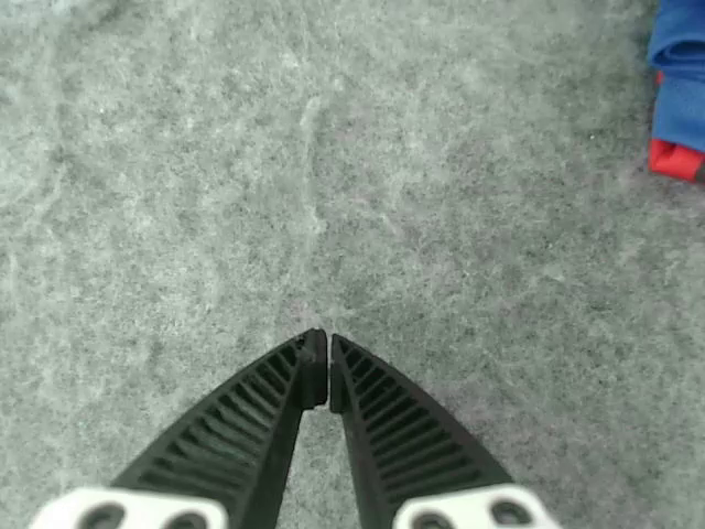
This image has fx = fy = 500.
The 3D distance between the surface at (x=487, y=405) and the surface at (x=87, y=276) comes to 118 mm.
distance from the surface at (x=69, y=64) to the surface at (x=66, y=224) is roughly 49 mm
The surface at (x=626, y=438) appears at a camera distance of 134 mm.
